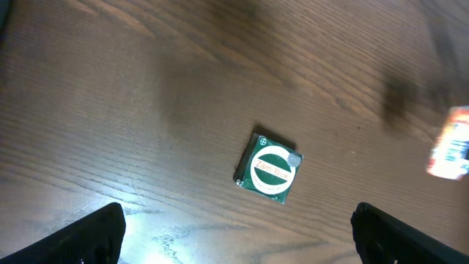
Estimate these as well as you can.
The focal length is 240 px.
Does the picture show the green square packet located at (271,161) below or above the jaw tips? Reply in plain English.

In the picture, the green square packet located at (271,161) is above the jaw tips.

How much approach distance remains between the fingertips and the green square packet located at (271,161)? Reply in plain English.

Along the gripper's pointing direction, the green square packet located at (271,161) lies ahead of the fingertips by 6.2 inches.

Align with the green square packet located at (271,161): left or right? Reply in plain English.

Horizontally, the green square packet located at (271,161) is offset from the gripper to the right.

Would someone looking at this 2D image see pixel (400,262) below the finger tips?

Yes.

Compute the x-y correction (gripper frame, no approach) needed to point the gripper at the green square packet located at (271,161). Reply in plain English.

In the gripper's own frame, pointing the fingers straight at the green square packet located at (271,161) calls for a shift of 1.6 inches right and 3.0 inches down.

